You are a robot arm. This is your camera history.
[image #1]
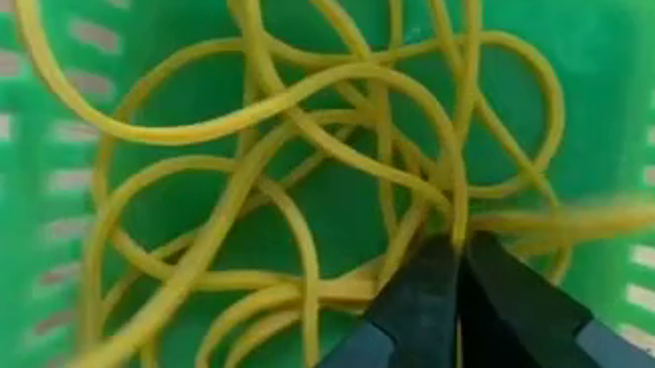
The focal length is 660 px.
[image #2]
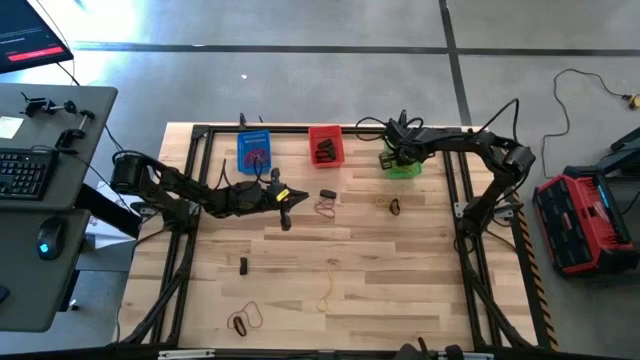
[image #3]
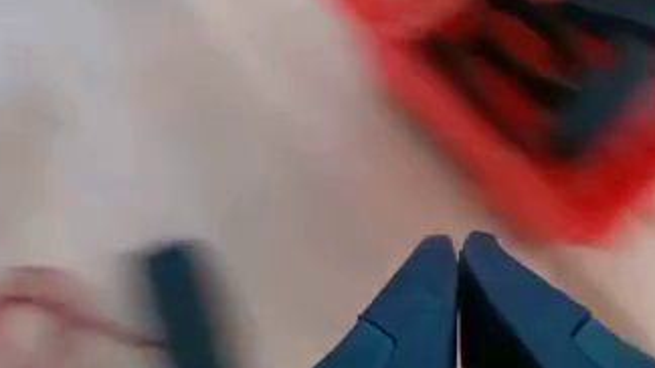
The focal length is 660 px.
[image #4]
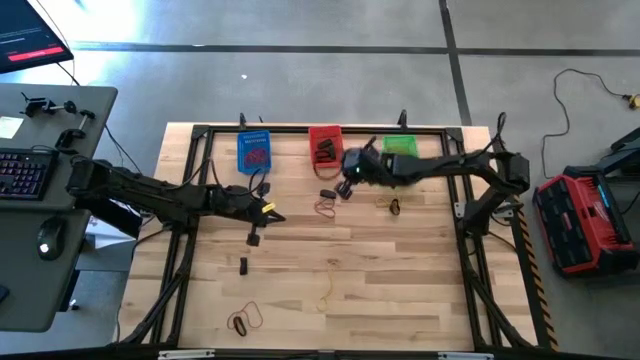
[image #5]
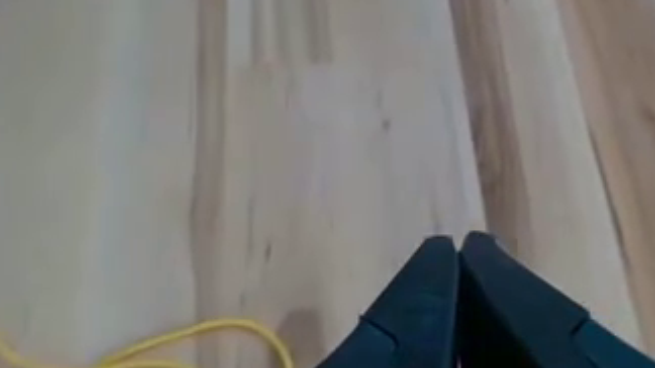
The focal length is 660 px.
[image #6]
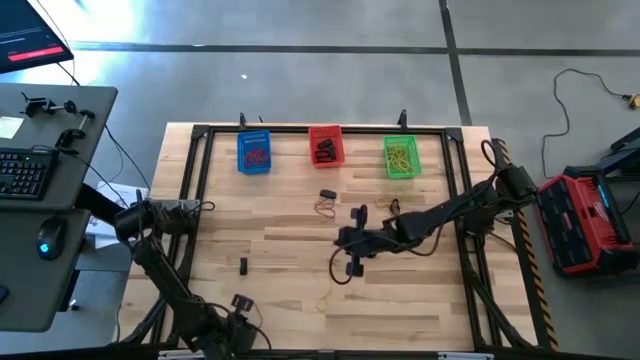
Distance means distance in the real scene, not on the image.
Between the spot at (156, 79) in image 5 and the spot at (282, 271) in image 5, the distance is 87 mm.
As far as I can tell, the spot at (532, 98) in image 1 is 115 mm from the camera.
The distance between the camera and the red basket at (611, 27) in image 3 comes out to 233 mm.
